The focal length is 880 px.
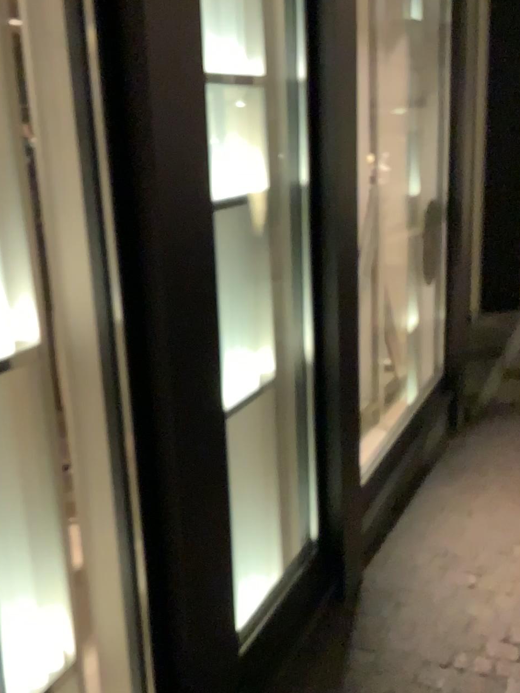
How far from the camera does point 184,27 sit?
1.59 m

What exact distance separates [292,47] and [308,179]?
0.34m

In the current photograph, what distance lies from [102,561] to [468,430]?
3.21 metres

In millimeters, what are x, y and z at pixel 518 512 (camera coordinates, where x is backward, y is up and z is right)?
(-3564, -669, 1039)

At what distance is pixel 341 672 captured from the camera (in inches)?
94.7

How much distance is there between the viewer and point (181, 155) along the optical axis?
1.61 m

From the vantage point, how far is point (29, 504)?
170 cm

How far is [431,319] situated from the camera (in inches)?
181

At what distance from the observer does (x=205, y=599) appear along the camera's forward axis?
180 cm

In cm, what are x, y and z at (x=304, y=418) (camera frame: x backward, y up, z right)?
(-265, -22, 13)

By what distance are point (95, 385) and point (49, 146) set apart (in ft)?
1.45

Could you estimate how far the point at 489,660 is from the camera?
246 centimetres

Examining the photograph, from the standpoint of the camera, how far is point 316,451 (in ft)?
8.78

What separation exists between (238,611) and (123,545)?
2.61ft

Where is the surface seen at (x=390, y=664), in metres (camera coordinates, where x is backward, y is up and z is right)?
(-2.45, -0.89, 0.37)

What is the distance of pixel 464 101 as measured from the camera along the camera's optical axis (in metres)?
4.79

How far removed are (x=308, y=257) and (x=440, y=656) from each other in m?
1.19

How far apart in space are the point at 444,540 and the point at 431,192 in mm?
1902
